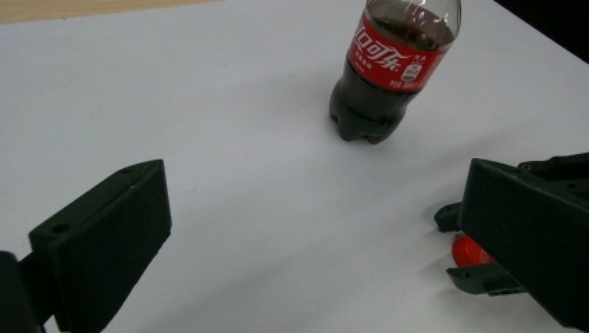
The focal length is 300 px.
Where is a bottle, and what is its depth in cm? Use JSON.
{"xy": [407, 29], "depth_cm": 17.9}
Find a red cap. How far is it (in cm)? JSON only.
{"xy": [468, 254], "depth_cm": 21.1}
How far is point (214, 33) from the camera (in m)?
0.316
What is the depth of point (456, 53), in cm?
37.7
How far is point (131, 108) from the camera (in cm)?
24.4
